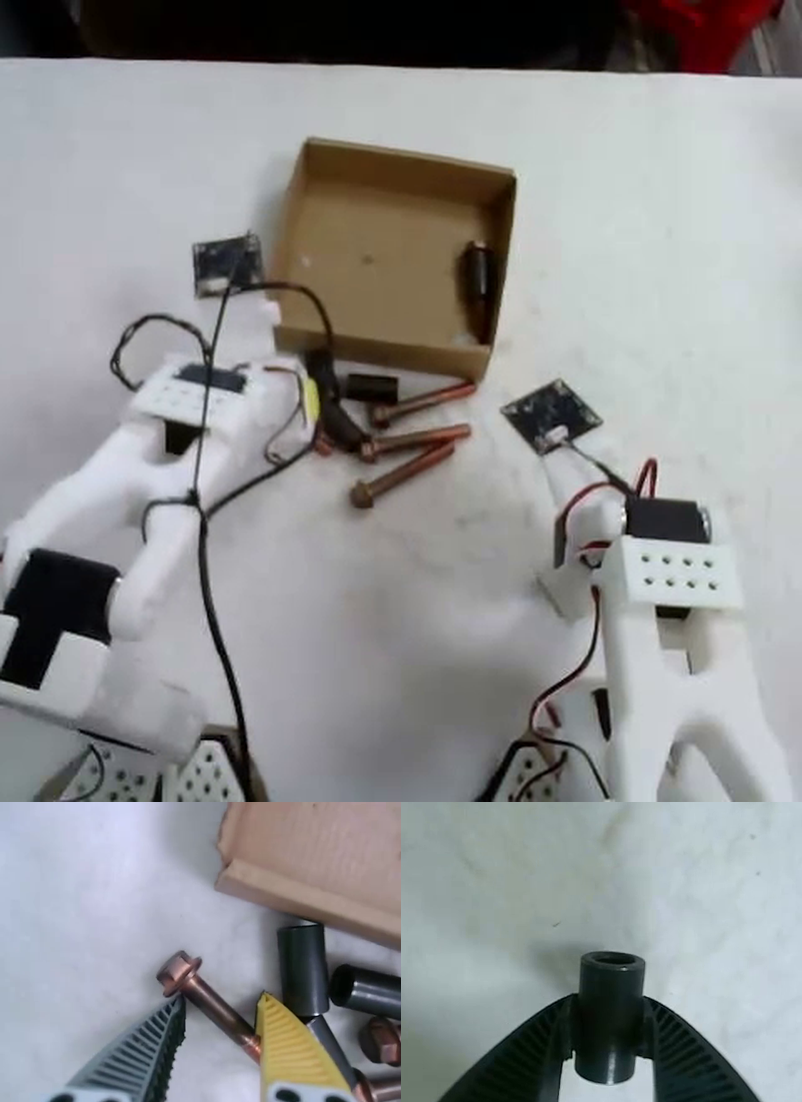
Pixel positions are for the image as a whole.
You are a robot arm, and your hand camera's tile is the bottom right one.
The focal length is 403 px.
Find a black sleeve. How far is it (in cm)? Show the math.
Pixel: (611, 978)
Edges: (613, 952), (613, 1084)
Size in pixels = 1084 − 952 = 132 px
Real size ≈ 4.1 cm
Depth = focal length × real size / size in pixels = 403 × 4.1 / 132 = 12.5 cm
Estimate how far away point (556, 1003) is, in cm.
12.3
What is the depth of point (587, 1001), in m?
0.120
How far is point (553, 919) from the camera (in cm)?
13.3
